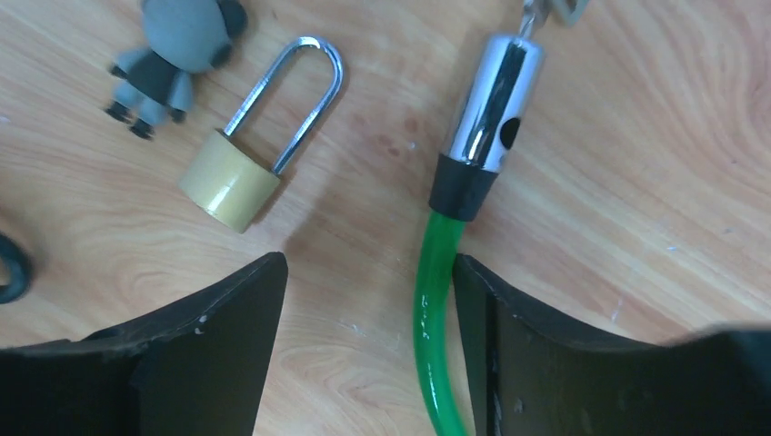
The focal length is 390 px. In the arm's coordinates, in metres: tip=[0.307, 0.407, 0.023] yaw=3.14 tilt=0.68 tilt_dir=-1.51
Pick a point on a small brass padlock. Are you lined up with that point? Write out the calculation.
Small brass padlock: at (231, 189)
Spot straight below the gripper: (367, 259)
Gap right in the picture ~ -0.046 m
Gap up in the picture ~ 0.029 m
Picture right, in the arm's axes = (cos(yaw), sin(yaw)) = (cos(3.14), sin(3.14)) = (-1.000, 0.002)
Picture up, in the arm's axes = (-sin(yaw), cos(yaw)) = (-0.002, -1.000)
Move = gap right * picture right + gap up * picture up = -0.046 * (-1.000, 0.002) + 0.029 * (-0.002, -1.000) = (0.046, -0.029) m
Target = tip + move = (0.307, 0.407) + (0.046, -0.029) = (0.353, 0.378) m
Distance to move = sqrt(0.046**2 + (-0.029)**2) = 0.054 m
Lined up (within 0.02 m)? 0.054 >= 0.02, so no
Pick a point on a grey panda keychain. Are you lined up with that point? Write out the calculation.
Grey panda keychain: at (177, 41)
Spot straight below the gripper: (367, 259)
Gap right in the picture ~ -0.058 m
Gap up in the picture ~ 0.078 m
Picture right, in the arm's axes = (cos(yaw), sin(yaw)) = (cos(3.14), sin(3.14)) = (-1.000, 0.002)
Picture up, in the arm's axes = (-sin(yaw), cos(yaw)) = (-0.002, -1.000)
Move = gap right * picture right + gap up * picture up = -0.058 * (-1.000, 0.002) + 0.078 * (-0.002, -1.000) = (0.058, -0.078) m
Target = tip + move = (0.307, 0.407) + (0.058, -0.078) = (0.365, 0.329) m
Distance to move = sqrt(0.058**2 + (-0.078)**2) = 0.097 m
Lined up (within 0.02 m)? 0.097 >= 0.02, so no
